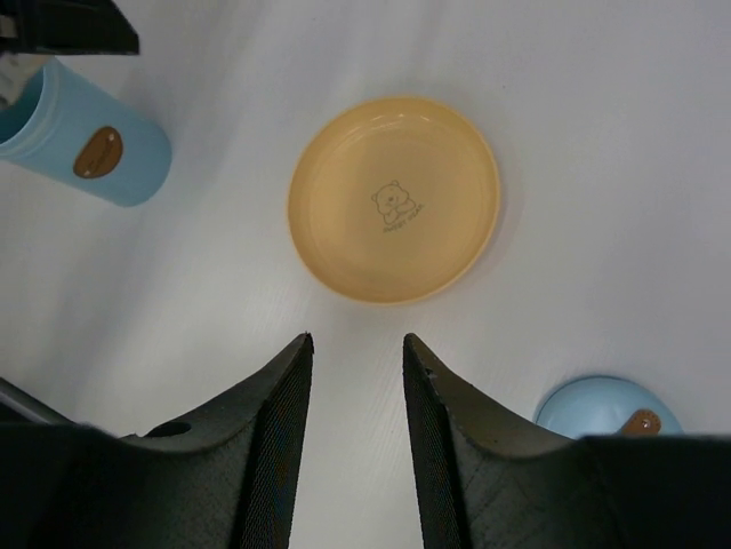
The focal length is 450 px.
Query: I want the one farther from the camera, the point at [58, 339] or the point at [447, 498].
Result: point at [58, 339]
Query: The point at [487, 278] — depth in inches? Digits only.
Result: 15.7
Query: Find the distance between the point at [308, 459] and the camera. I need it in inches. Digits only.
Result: 16.3
